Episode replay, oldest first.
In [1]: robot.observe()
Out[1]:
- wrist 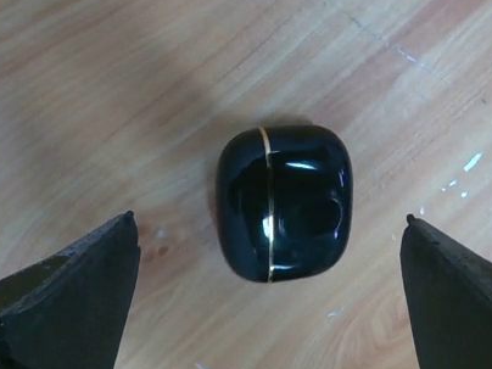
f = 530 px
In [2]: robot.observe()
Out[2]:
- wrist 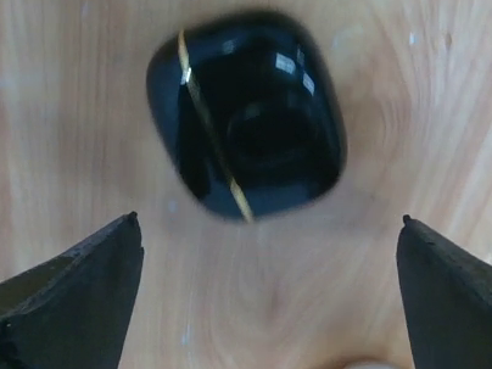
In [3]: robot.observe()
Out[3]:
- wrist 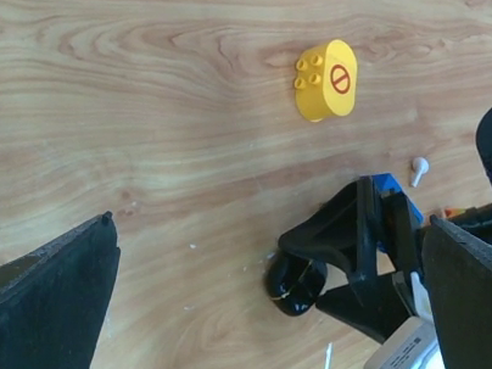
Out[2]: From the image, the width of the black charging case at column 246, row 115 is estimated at 4.3 cm.
